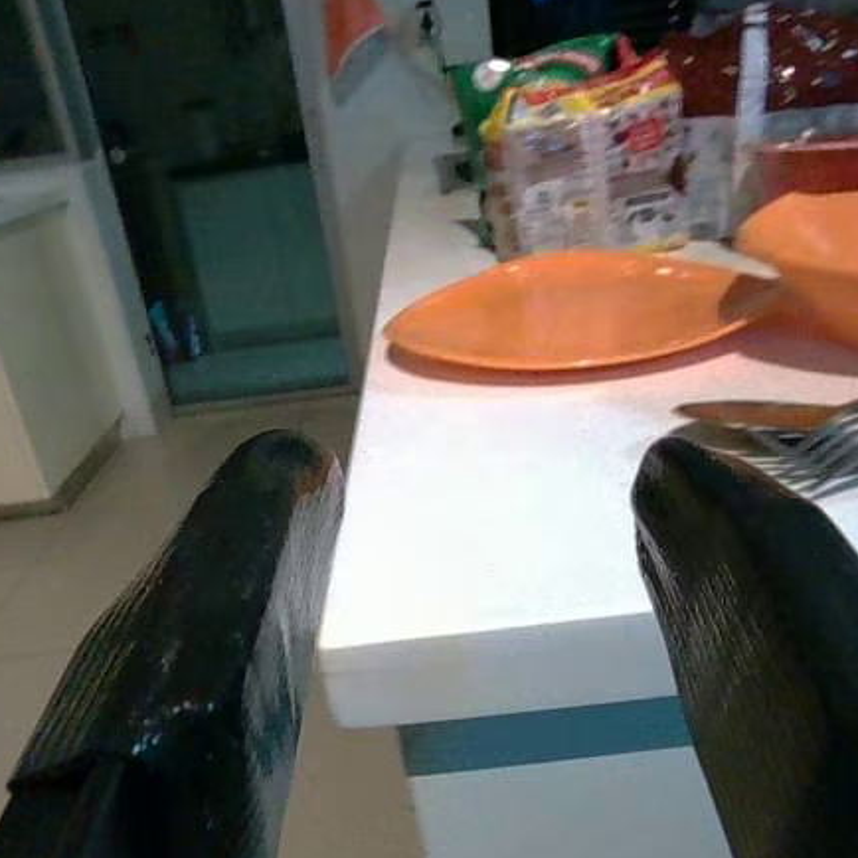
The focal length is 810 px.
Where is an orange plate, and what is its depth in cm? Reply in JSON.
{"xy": [558, 309], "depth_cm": 52.2}
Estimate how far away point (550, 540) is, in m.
0.280
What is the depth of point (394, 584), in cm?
26.9
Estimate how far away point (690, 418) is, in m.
0.340
